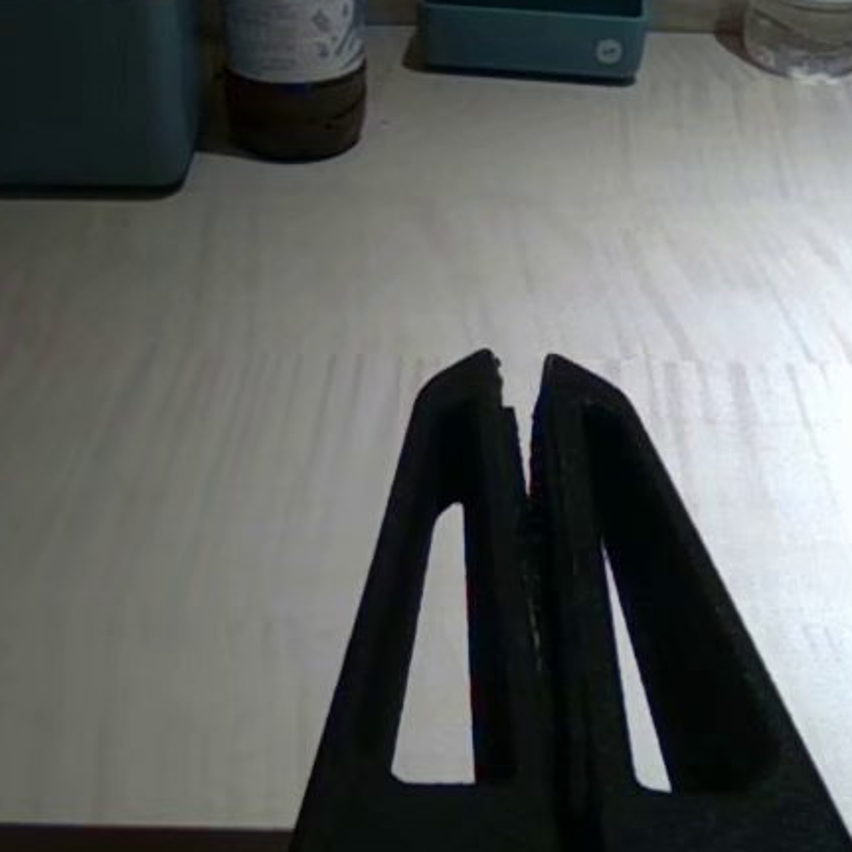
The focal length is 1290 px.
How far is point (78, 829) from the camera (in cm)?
30.9
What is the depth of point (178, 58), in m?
0.527
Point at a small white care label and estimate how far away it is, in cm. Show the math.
Location: (289, 0)
Endpoints: (226, 21), (360, 15)
Apparent size = √((360 - 226)² + (21 - 15)²) = 134 px
True size ≈ 5.8 cm
Depth = focal length · true size / apparent size = 1290 · 5.8 / 134 = 55.8 cm
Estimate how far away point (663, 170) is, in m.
0.587
